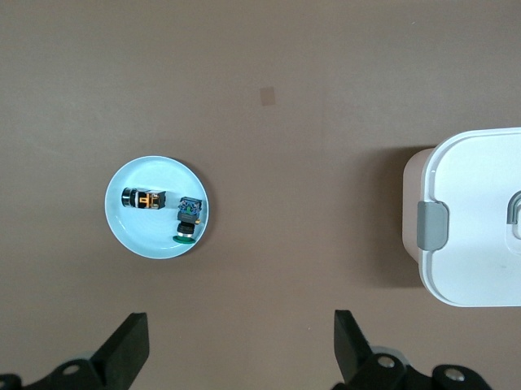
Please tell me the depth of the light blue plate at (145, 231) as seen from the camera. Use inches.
22.5 in.
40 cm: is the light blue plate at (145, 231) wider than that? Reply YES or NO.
NO.
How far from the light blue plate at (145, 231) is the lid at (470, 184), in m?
0.514 m.
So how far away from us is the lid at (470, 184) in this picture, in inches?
15.5 in.
